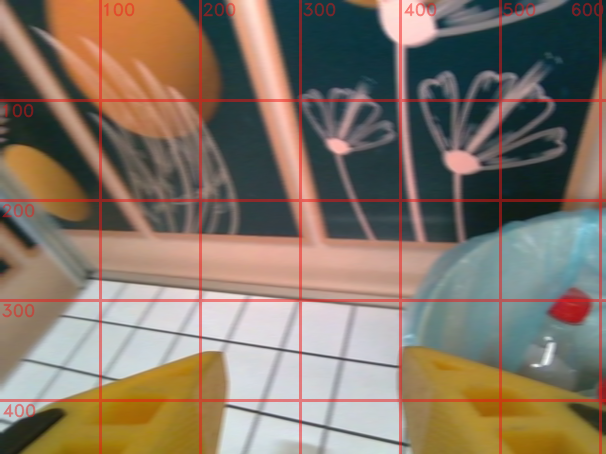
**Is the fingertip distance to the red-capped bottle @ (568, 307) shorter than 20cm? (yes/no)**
No.

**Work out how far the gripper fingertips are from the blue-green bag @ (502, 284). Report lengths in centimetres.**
23.4

